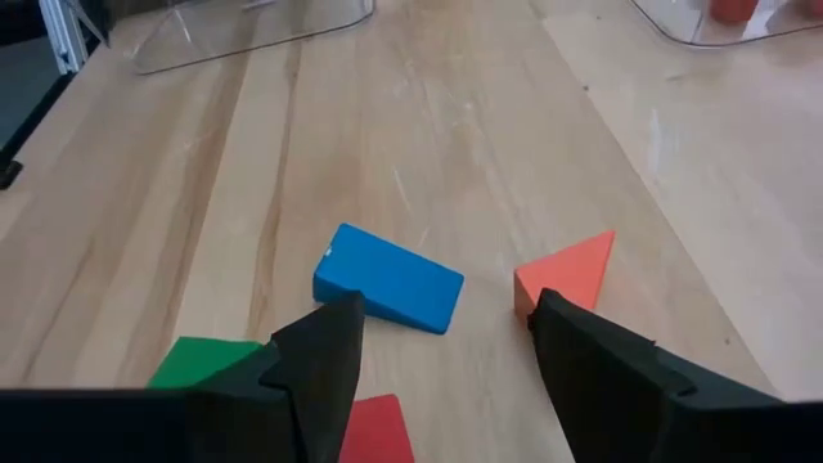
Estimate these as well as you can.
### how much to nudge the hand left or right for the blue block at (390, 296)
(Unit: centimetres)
2.0 cm left

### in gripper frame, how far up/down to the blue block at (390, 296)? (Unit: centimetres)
2.9 cm down

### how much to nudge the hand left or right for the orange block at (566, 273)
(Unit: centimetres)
4.5 cm right

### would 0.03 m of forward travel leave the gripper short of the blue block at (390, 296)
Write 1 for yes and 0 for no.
1

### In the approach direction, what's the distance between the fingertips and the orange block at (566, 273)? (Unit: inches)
about 1.6 in

